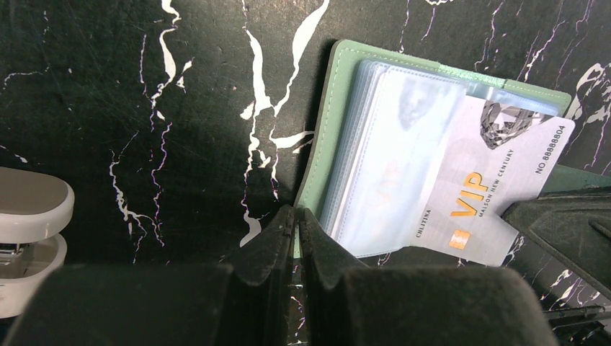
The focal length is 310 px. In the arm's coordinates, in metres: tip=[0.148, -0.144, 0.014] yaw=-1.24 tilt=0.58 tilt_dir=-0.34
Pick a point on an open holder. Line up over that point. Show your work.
Open holder: pixel (324, 144)
Where the gripper would land: (293, 210)
Offset right in the picture ≈ 0.014 m
Offset up in the picture ≈ 0.033 m
Picture right, in the arm's axes = (cos(yaw), sin(yaw)) = (cos(-1.24), sin(-1.24)) = (0.325, -0.946)
Picture up, in the arm's axes = (-sin(yaw), cos(yaw)) = (0.946, 0.325)
Move = offset right * picture right + offset up * picture up = 0.014 * (0.325, -0.946) + 0.033 * (0.946, 0.325) = (0.036, -0.003) m
Goal = tip + move = (0.148, -0.144) + (0.036, -0.003) = (0.184, -0.147) m
Distance to move = sqrt(0.036^2 + (-0.003)^2) = 0.036 m
Lined up already (within 0.02 m)? 0.036 >= 0.02, so no
